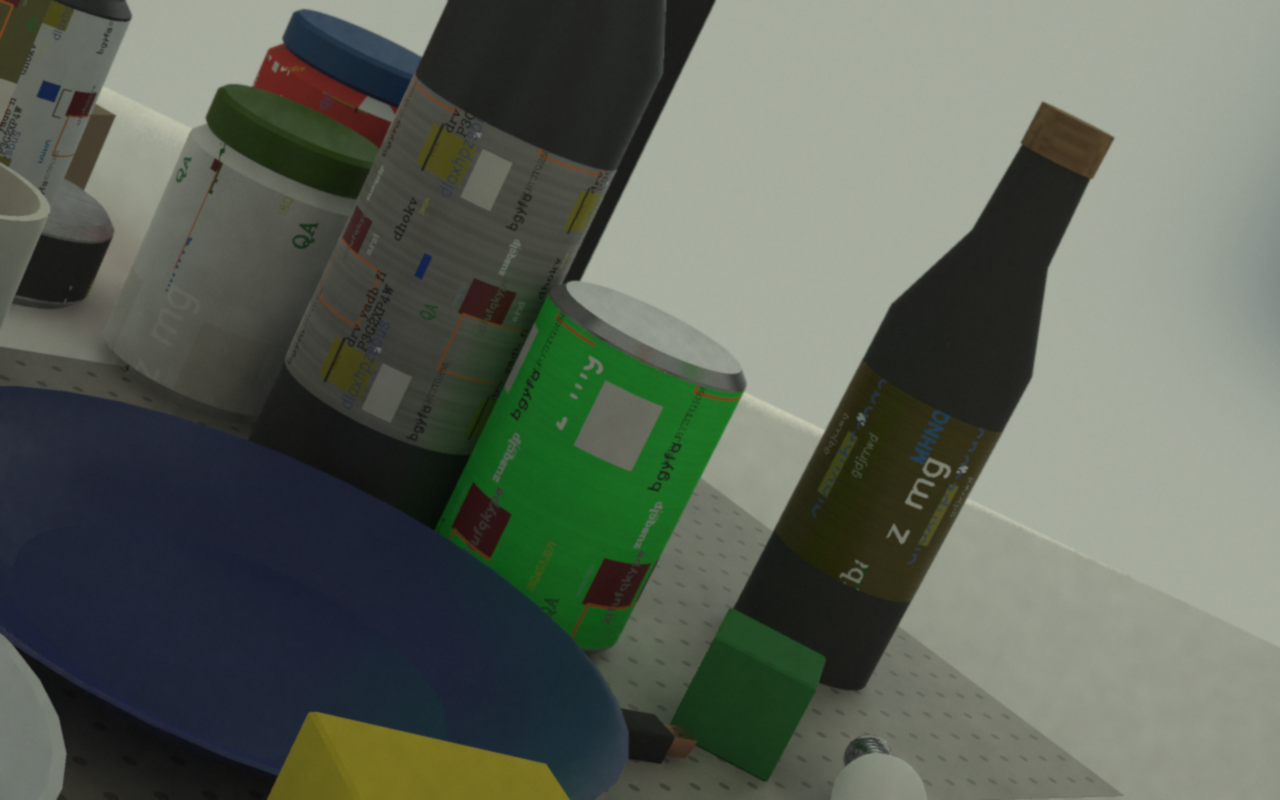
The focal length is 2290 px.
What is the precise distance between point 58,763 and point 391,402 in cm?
30.9

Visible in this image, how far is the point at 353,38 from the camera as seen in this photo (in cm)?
93.3

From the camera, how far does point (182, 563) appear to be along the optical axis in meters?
0.69

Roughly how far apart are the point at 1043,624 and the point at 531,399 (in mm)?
442

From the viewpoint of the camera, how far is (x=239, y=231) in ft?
2.66

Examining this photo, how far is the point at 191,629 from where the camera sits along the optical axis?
0.65 metres

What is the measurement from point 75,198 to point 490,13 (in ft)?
0.75

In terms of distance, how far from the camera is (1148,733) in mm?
1023

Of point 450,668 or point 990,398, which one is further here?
point 990,398

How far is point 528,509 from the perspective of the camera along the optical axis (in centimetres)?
75.7

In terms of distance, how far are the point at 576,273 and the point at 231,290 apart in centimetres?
112.1

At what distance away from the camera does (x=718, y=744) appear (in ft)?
2.47

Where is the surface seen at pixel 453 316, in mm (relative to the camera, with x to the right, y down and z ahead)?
(-62, -28, 762)

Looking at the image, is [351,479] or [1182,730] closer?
[351,479]

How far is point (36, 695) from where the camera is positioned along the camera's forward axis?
49.3 centimetres

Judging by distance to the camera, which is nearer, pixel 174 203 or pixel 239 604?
pixel 239 604

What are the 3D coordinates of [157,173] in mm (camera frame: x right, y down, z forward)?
(-239, -112, 1138)
